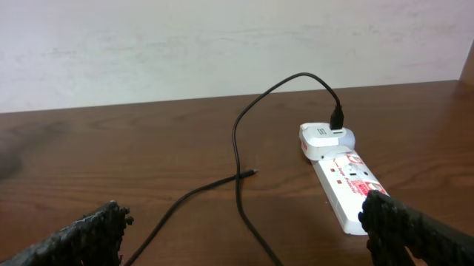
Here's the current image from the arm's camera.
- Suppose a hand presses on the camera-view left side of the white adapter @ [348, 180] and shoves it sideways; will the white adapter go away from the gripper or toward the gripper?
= away from the gripper
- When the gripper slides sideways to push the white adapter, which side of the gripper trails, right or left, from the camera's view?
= left
